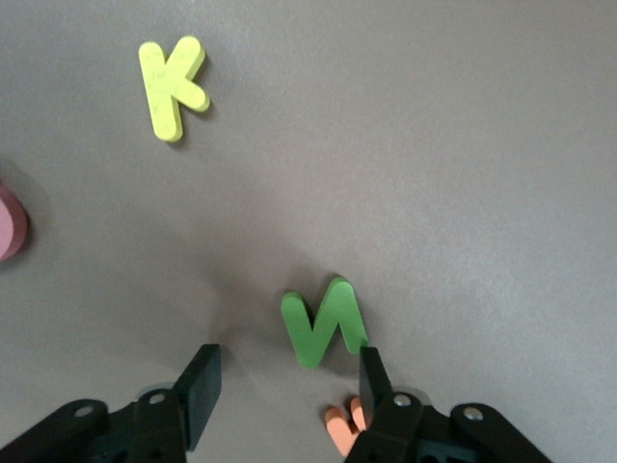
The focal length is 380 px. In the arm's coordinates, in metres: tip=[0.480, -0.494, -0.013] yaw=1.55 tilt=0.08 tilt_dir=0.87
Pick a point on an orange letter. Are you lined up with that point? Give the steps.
Orange letter: at (342, 428)
Going straight down, the gripper lands at: (288, 376)
Gap right in the picture ~ 0.022 m
Gap up in the picture ~ -0.019 m
Picture right, in the arm's axes = (cos(yaw), sin(yaw)) = (cos(1.55), sin(1.55)) = (0.021, 1.000)
Picture up, in the arm's axes = (-sin(yaw), cos(yaw)) = (-1.000, 0.021)
Move = gap right * picture right + gap up * picture up = 0.022 * (0.021, 1.000) + (-0.019) * (-1.000, 0.021) = (0.019, 0.022) m
New position = tip + move = (0.480, -0.494) + (0.019, 0.022) = (0.499, -0.472) m
Distance to move = sqrt(0.019**2 + 0.022**2) = 0.029 m
Lined up (within 0.02 m)? 0.029 >= 0.02, so no
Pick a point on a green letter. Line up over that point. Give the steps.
Green letter: at (324, 323)
Going straight down, the gripper lands at: (288, 376)
Gap right in the picture ~ 0.015 m
Gap up in the picture ~ 0.029 m
Picture right, in the arm's axes = (cos(yaw), sin(yaw)) = (cos(1.55), sin(1.55)) = (0.021, 1.000)
Picture up, in the arm's axes = (-sin(yaw), cos(yaw)) = (-1.000, 0.021)
Move = gap right * picture right + gap up * picture up = 0.015 * (0.021, 1.000) + 0.029 * (-1.000, 0.021) = (-0.029, 0.016) m
New position = tip + move = (0.480, -0.494) + (-0.029, 0.016) = (0.451, -0.478) m
Distance to move = sqrt((-0.029)**2 + 0.016**2) = 0.033 m
Lined up before moving (within 0.02 m)? 0.033 >= 0.02, so no
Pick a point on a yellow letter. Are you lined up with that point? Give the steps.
Yellow letter: at (172, 88)
Going straight down, the gripper lands at: (288, 376)
Gap right in the picture ~ -0.037 m
Gap up in the picture ~ 0.118 m
Picture right, in the arm's axes = (cos(yaw), sin(yaw)) = (cos(1.55), sin(1.55)) = (0.021, 1.000)
Picture up, in the arm's axes = (-sin(yaw), cos(yaw)) = (-1.000, 0.021)
Move = gap right * picture right + gap up * picture up = -0.037 * (0.021, 1.000) + 0.118 * (-1.000, 0.021) = (-0.119, -0.035) m
New position = tip + move = (0.480, -0.494) + (-0.119, -0.035) = (0.361, -0.529) m
Distance to move = sqrt((-0.119)**2 + (-0.035)**2) = 0.124 m
Lined up (within 0.02 m)? 0.124 >= 0.02, so no
